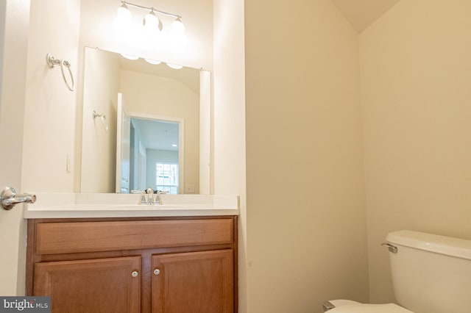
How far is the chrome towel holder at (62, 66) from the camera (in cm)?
130.7
